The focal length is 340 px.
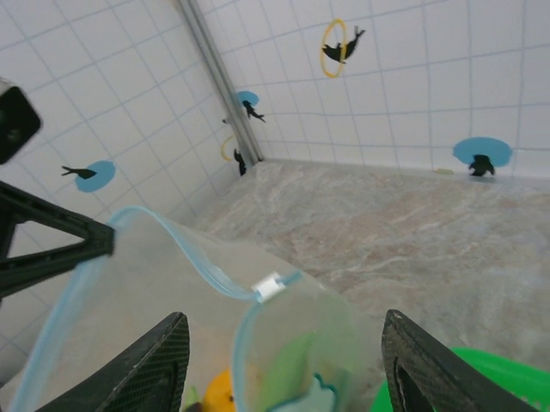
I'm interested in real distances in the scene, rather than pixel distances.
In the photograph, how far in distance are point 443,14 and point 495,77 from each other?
12.0cm

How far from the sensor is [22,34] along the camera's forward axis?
563 mm

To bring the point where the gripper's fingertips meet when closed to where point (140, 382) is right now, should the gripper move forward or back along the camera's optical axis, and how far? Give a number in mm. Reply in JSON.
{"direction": "back", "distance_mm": 30}

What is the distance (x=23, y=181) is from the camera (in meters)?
0.593

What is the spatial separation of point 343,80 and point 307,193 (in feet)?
0.769

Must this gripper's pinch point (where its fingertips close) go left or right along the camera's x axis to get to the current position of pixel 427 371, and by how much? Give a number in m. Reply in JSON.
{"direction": "right", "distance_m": 0.028}

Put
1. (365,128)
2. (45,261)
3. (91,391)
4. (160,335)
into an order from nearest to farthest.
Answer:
(91,391), (160,335), (45,261), (365,128)

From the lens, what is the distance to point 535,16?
16.51 inches

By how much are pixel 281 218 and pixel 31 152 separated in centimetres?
47.1

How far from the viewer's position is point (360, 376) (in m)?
0.354

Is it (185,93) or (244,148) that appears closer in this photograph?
(185,93)

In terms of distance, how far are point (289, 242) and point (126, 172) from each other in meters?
0.392

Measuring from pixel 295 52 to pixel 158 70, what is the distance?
306 millimetres

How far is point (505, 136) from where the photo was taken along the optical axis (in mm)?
527

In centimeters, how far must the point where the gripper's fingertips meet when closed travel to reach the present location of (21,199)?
17.1

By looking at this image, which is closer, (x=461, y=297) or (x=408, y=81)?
(x=461, y=297)

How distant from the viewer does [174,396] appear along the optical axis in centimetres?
8.4

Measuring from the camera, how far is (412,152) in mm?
653

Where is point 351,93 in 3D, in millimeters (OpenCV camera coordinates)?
(142, -222, 655)

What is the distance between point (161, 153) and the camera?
77.5 cm

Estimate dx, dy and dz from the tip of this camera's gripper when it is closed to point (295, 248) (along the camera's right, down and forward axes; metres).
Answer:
(0.027, 0.038, 0.490)

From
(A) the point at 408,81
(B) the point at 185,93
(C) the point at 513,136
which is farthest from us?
(B) the point at 185,93

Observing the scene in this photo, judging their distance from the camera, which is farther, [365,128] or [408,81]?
[365,128]

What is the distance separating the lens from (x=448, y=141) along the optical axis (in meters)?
0.592

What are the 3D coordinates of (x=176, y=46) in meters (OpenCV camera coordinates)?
(-0.232, -0.364, 0.761)

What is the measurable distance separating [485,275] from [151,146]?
0.678 metres

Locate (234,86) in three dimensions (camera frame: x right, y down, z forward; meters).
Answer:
(-0.112, -0.305, 0.851)
